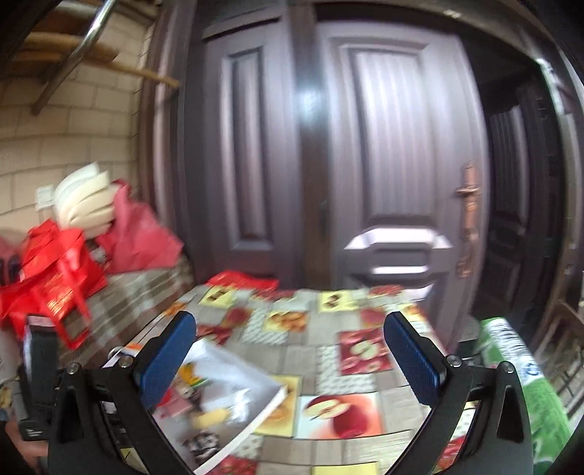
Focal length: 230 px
closer one? point <202, 376> / point <459, 152>
Answer in a sentence. Of the two, point <202, 376> and point <459, 152>, the one nearest the camera is point <202, 376>.
What depth does the camera see the door @ <394, 145> at? Answer in a sentence. From where the picture was taken, the door @ <394, 145> is about 32.1 inches away.
Point <317, 243> and point <234, 380>: which of them is farther from the lens? Answer in a sentence. Of point <317, 243> and point <234, 380>, the camera is farther from point <317, 243>.
I need to know: is point <281, 333> nearer the camera than point <127, 99> is? yes
How far does point <336, 91> lie from the point of view of this shot? Answer in a sentence. From where the picture was taken, point <336, 91> is about 31.6 inches away.
Please estimate how far the door @ <394, 145> lies from point <234, 380>. Answer in a sentence. A straight line from the door @ <394, 145> to point <234, 380> would be 39.3 inches long.
